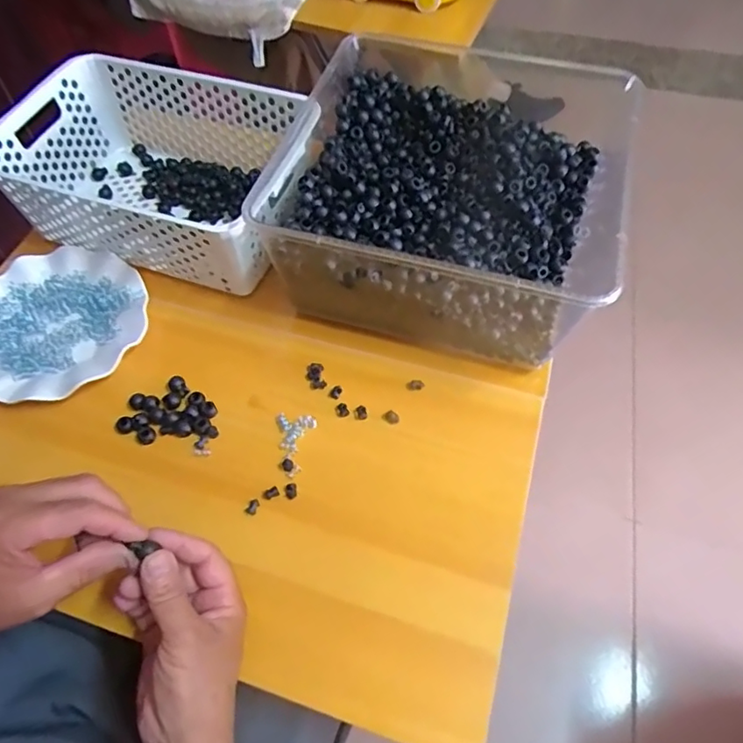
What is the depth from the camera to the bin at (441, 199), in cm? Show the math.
Edge pixels: (244, 201), (622, 255)
True size across the line of sight ≈ 37.7 cm
Apparent size = √((622 - 244)² + (255 - 201)²) = 382 px
Focal length ≈ 560 px
Distance from the camera = focal length × true size / apparent size = 560 × 37.7 / 382 = 55.3 cm
